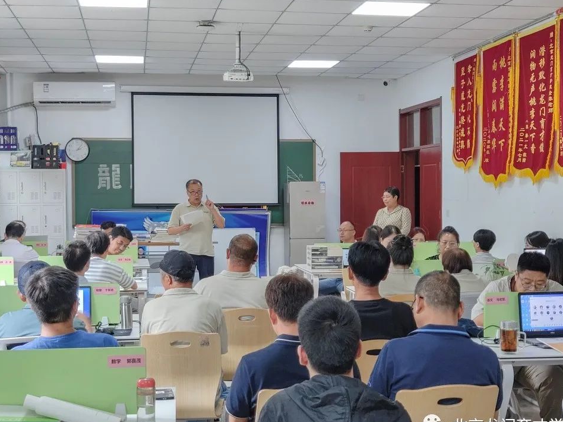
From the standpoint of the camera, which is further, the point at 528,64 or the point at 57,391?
the point at 528,64

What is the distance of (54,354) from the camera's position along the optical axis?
2389 mm

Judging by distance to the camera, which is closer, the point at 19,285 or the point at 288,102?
the point at 19,285

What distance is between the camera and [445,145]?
936 cm

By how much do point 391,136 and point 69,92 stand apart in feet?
16.6

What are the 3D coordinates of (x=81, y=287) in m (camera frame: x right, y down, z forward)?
(-1.21, 0.46, 4.22)

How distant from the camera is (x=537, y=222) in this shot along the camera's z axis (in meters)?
7.33

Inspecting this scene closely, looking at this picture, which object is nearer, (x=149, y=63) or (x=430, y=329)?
(x=430, y=329)

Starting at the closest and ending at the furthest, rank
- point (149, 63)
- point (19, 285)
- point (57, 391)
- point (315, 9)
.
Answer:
point (57, 391)
point (19, 285)
point (315, 9)
point (149, 63)

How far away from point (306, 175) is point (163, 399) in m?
8.68

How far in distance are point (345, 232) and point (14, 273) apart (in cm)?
367

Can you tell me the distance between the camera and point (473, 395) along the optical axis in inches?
92.5

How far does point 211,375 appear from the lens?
3368 mm

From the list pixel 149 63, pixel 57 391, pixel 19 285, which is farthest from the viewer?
pixel 149 63

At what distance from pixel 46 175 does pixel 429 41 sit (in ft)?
18.7

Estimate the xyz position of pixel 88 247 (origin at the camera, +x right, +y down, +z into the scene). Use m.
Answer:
(-1.36, 0.26, 4.95)

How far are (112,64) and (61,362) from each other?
25.9 ft

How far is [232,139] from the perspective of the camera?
1100 cm

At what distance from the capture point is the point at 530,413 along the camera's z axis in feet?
15.6

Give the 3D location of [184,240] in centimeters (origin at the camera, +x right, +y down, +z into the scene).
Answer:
(-106, 32, 769)

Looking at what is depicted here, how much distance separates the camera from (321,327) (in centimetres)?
174

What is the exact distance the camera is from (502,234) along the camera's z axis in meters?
8.00

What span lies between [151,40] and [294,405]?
23.0 ft
